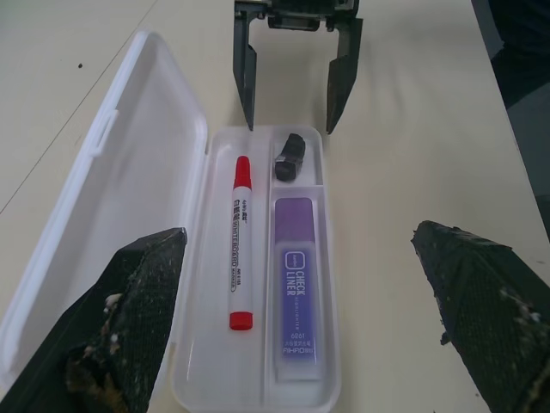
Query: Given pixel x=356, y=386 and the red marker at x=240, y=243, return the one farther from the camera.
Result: the red marker at x=240, y=243
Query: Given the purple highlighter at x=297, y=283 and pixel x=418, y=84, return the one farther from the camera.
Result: pixel x=418, y=84
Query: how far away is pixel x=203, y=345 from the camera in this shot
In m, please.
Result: 0.202 m
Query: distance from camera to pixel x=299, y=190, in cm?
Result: 25.5 cm
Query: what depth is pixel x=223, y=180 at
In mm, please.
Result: 267 mm
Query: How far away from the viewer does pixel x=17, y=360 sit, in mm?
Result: 115 mm
